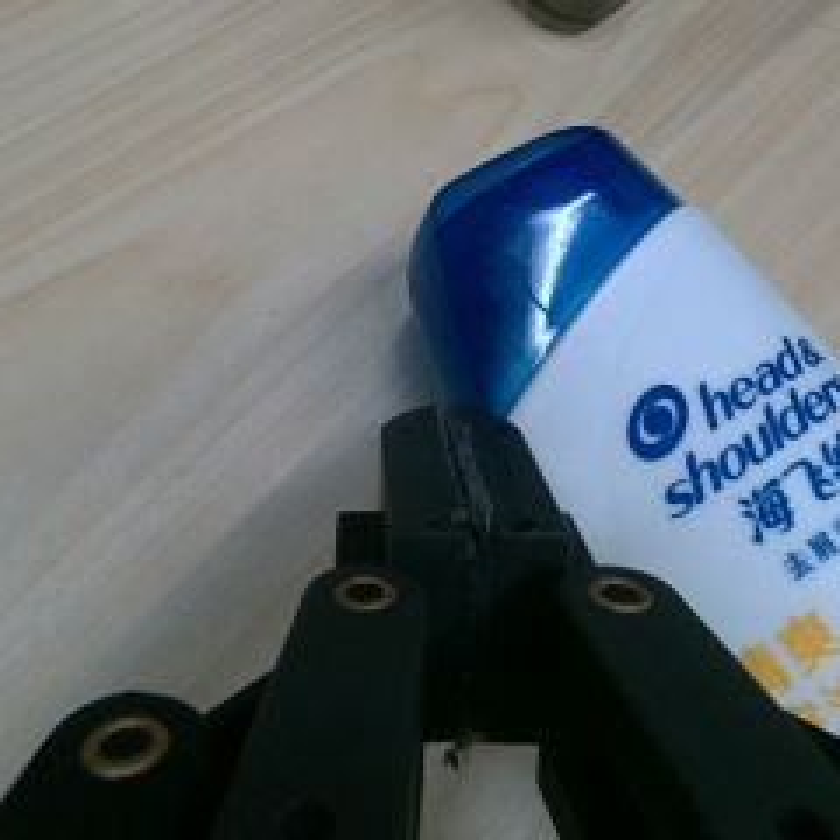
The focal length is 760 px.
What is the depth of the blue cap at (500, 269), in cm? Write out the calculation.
Real span ≈ 3.7 cm
Opposite edges: (431, 355), (608, 138)
Span in the image = √((608 − 431)² + (355 − 138)²) = 280 px
Depth = focal length × real span / span in the image = 760 × 3.7 / 280 = 10.0 cm
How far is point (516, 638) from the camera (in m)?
0.08
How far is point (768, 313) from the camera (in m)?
0.12
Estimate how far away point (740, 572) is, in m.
0.10
